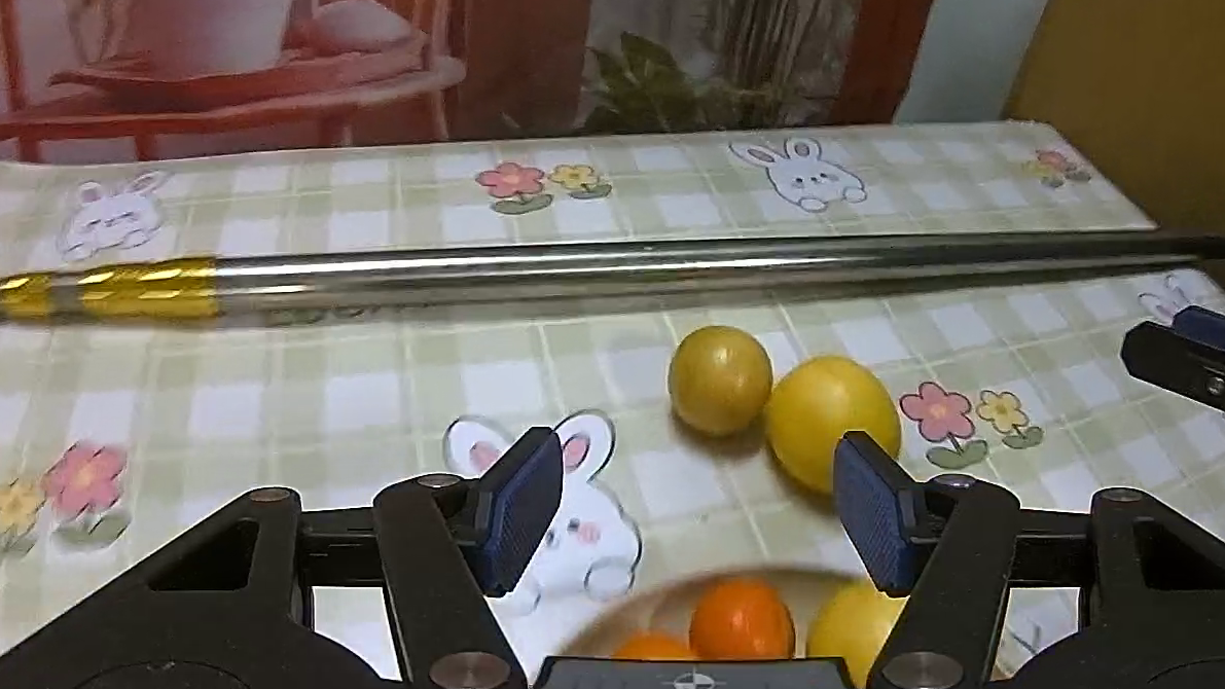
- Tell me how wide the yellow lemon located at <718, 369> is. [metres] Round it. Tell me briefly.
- roughly 0.04 meters
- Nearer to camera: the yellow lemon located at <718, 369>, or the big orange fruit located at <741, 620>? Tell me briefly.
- the big orange fruit
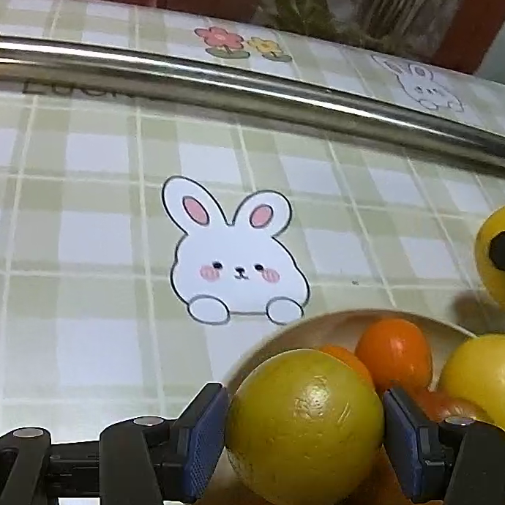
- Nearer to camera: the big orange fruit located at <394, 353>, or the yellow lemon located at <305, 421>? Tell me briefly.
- the yellow lemon
